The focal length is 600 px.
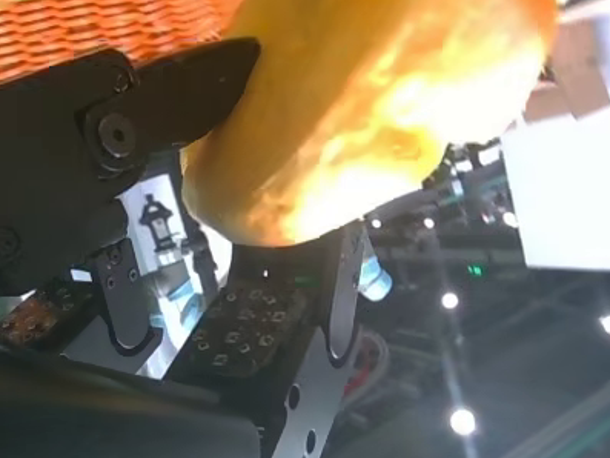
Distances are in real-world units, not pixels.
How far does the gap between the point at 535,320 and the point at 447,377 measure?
932 mm

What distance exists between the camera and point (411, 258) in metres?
5.530

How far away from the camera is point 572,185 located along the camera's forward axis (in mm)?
2532

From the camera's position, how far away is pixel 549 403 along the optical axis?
3.826 m

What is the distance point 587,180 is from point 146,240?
71.97 inches

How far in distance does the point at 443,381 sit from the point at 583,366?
97.2 centimetres

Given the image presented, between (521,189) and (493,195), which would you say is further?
(493,195)

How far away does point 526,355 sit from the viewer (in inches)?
177.07

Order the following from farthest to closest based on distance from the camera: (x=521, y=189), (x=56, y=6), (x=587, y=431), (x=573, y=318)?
(x=573, y=318) > (x=587, y=431) > (x=521, y=189) > (x=56, y=6)

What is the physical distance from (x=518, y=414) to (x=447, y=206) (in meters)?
2.056

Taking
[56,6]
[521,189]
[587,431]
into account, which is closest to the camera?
[56,6]

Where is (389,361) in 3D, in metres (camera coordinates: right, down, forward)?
(0.724, 1.154, 5.195)

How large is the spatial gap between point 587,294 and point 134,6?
535.5cm

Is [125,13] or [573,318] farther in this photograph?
[573,318]

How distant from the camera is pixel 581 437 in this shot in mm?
3273

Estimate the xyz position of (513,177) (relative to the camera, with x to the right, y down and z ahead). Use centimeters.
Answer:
(91.7, -22.4, 273.3)

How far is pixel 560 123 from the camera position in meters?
2.470

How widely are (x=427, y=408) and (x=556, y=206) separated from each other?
7.106ft

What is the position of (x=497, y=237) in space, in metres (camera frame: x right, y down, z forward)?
(1.630, 0.078, 5.251)

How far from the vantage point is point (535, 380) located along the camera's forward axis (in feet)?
13.567

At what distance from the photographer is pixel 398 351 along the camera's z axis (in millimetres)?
5318

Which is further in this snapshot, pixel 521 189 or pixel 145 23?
pixel 521 189

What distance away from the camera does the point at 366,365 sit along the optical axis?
208.99 inches
